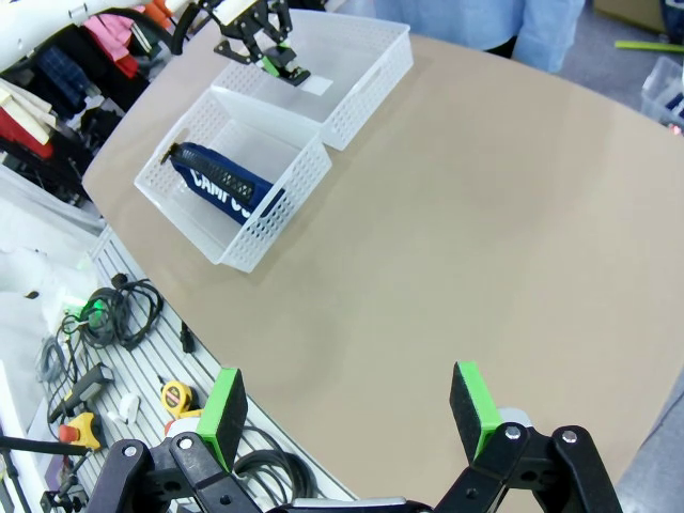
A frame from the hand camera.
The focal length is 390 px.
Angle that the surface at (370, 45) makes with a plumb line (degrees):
7
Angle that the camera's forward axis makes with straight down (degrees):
30
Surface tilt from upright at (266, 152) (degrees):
90
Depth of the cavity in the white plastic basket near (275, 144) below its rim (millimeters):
73
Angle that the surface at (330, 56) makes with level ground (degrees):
3
